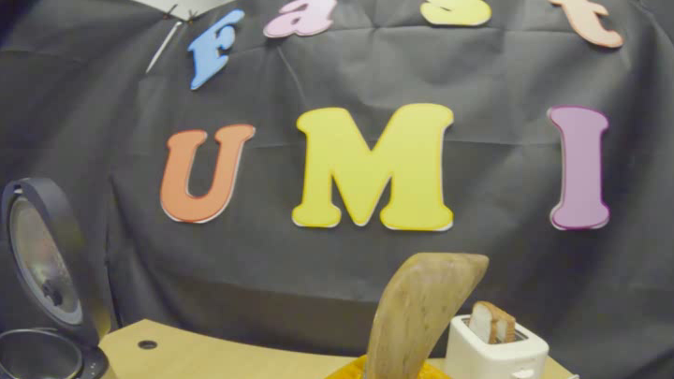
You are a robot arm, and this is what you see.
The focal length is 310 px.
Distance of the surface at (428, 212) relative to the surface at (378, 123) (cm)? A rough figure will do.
25

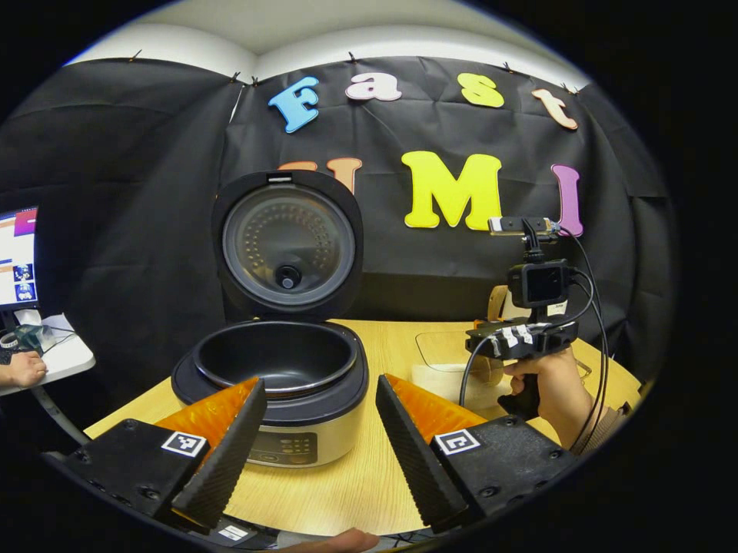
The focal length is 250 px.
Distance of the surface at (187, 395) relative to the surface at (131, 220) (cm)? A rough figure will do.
78

